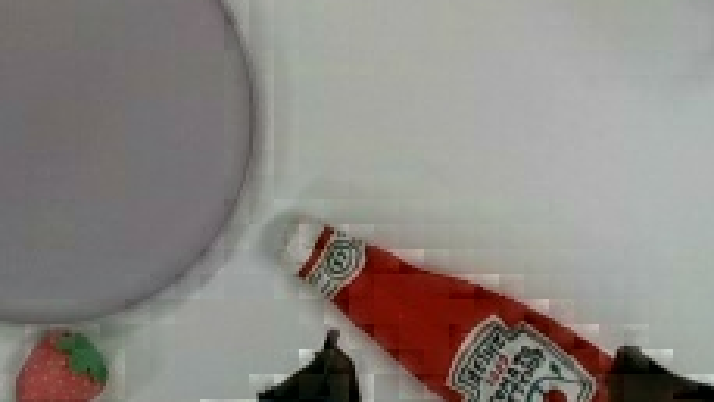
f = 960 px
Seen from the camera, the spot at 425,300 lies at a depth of 531 mm.
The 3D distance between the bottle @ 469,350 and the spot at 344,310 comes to 72 mm.
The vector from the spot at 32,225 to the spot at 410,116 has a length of 223 mm.
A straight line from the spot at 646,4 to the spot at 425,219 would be 183 mm long.
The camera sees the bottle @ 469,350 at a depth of 526 mm.
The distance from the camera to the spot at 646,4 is 582 mm.
